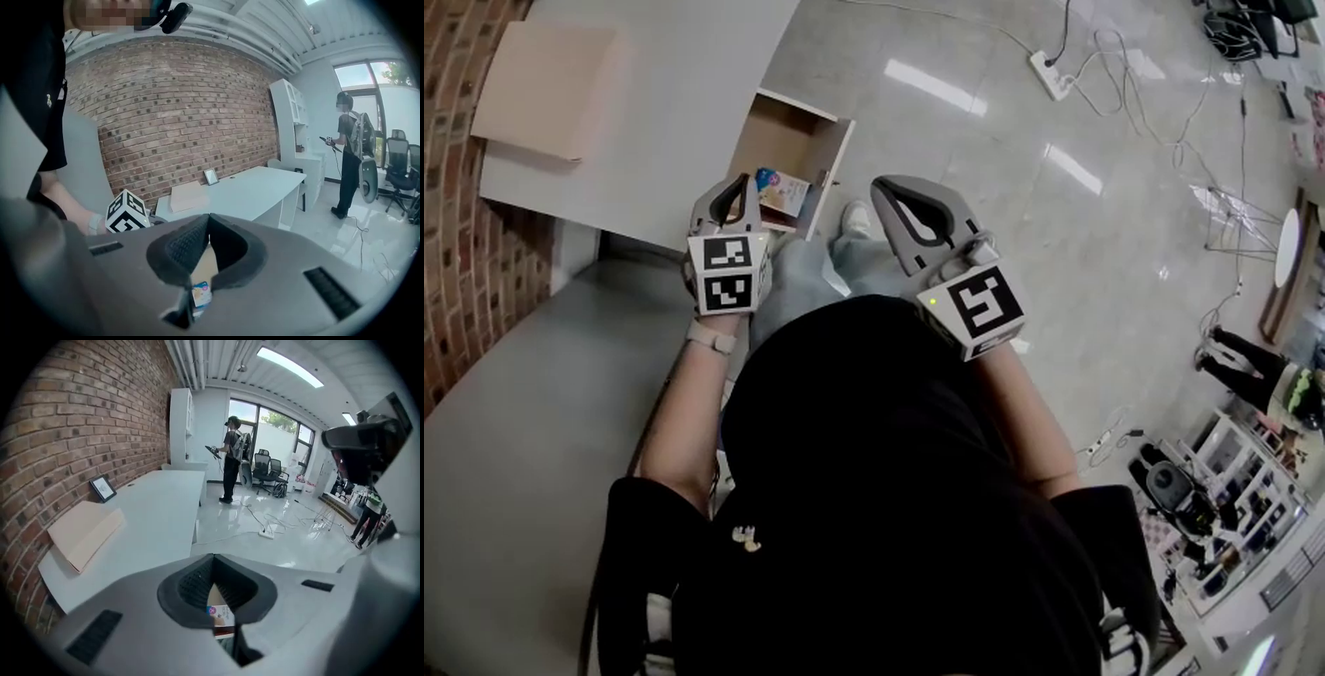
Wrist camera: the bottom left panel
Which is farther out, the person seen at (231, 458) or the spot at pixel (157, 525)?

person seen at (231, 458)

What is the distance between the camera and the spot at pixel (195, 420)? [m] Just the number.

2.015

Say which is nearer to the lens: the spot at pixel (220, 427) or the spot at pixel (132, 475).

spot at pixel (132, 475)

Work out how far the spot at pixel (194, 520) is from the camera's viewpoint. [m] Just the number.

0.353

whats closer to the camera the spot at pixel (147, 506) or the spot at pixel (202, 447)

spot at pixel (147, 506)

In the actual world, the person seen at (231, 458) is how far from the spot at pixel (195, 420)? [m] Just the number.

1.642

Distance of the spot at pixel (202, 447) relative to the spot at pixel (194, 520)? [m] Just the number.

2.604

